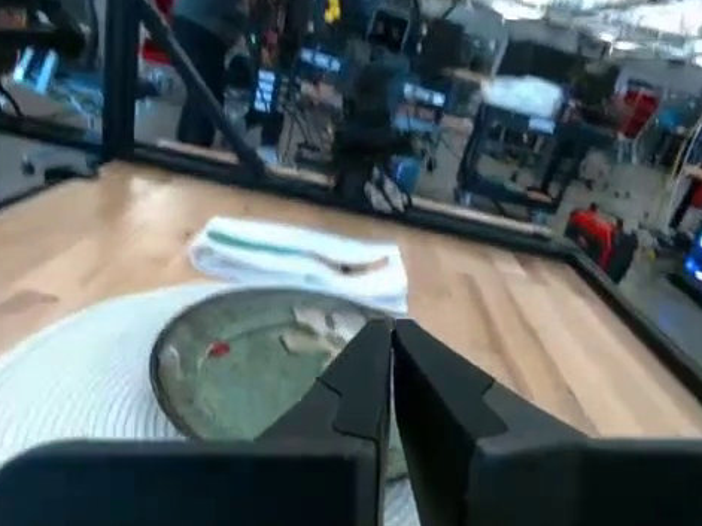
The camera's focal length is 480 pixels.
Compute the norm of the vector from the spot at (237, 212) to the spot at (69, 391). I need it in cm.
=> About 39.0 cm.
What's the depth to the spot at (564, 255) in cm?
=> About 77.9 cm.
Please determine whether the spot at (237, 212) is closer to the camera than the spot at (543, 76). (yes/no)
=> Yes.
